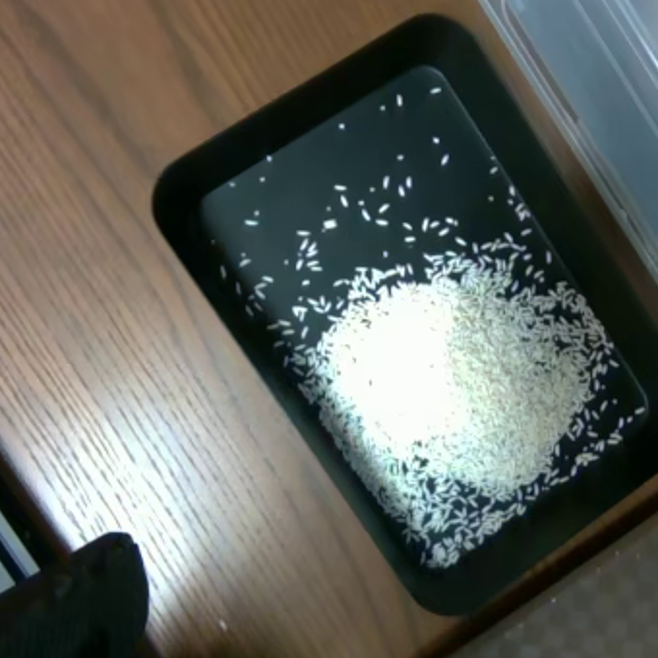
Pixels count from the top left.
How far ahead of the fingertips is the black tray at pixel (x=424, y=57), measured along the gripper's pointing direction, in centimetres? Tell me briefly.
31.4cm.
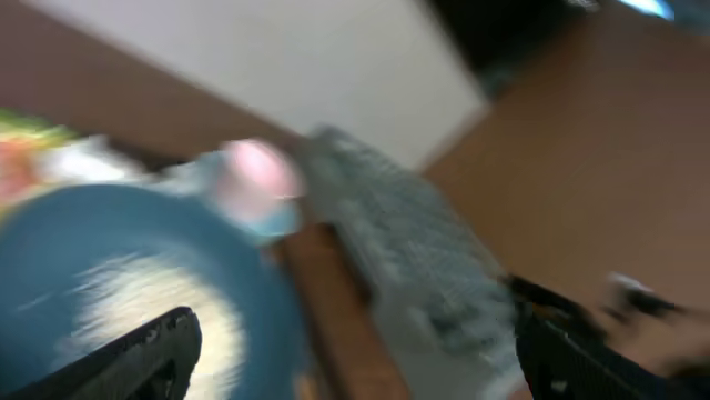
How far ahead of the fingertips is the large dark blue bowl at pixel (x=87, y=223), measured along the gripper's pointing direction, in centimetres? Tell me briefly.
15.5cm.
